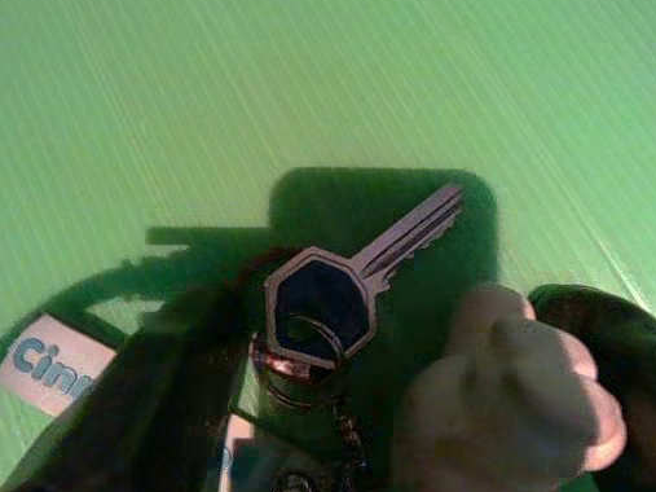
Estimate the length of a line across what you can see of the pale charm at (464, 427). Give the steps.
Physical size ≈ 2.5 cm
Opposite edges: (408, 390), (558, 489)
Size in pixels = √((558 − 408)² + (489 − 390)²) = 180 px
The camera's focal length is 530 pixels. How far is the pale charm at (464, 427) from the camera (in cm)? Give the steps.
Depth = focal length × physical size ÷ size in pixels = 530 × 2.5 ÷ 180 = 7.4 cm
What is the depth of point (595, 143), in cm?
11.1
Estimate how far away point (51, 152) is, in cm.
12.0
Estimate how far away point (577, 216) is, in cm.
10.9
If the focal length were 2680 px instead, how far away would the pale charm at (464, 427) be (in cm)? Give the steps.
Depth = focal length × physical size ÷ size in pixels = 2680 × 2.5 ÷ 180 = 37.2 cm
